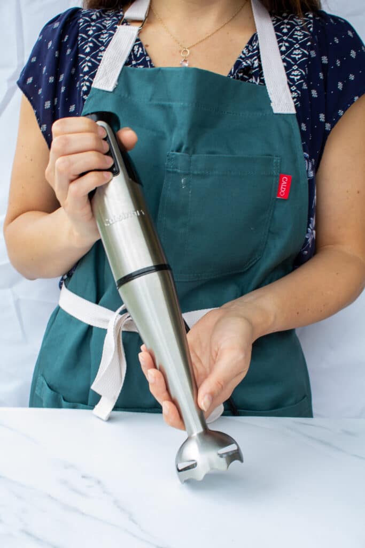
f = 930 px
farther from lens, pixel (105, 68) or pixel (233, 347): pixel (105, 68)
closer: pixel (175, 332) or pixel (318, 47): pixel (175, 332)
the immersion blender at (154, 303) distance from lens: 93.3 centimeters
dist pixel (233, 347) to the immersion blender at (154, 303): 10.6 centimeters
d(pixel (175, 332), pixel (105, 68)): 43.1 centimeters
